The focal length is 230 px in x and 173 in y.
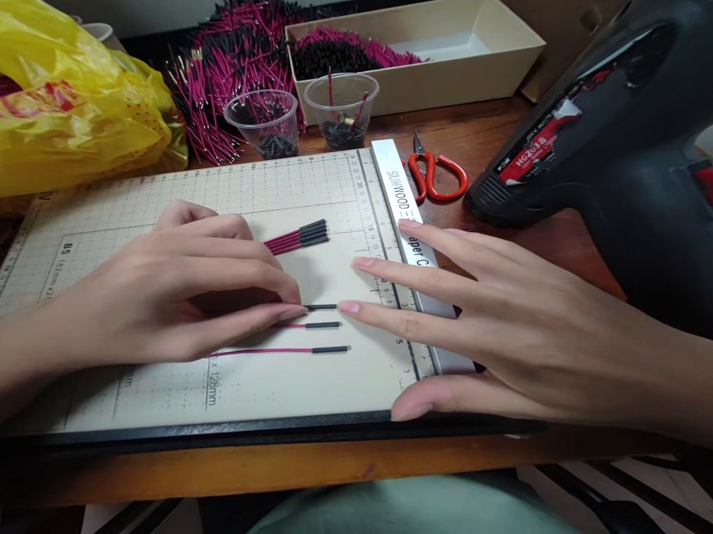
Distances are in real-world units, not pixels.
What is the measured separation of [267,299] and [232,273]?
0.040 meters

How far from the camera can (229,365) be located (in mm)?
129

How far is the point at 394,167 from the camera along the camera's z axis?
0.175 meters

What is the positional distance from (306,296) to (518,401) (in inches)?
4.64

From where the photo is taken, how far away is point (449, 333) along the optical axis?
104mm

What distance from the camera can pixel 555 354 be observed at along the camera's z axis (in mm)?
90

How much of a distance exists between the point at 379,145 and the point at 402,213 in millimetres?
84

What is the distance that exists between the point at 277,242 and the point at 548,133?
169mm

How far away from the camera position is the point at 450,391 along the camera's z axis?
0.097m

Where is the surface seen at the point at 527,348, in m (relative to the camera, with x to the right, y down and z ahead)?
(0.062, 0.039, 0.090)

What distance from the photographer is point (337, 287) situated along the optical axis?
0.484ft

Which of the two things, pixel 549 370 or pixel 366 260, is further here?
pixel 366 260

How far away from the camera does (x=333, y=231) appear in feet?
0.537

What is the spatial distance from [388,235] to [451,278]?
2.49 inches

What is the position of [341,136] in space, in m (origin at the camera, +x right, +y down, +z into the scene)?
(-0.016, -0.171, 0.230)

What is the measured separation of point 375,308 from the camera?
0.127 meters

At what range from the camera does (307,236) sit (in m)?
0.159

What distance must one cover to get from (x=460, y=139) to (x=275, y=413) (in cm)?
34.7

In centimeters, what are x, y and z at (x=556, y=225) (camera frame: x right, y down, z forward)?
(16.6, -4.6, 21.0)
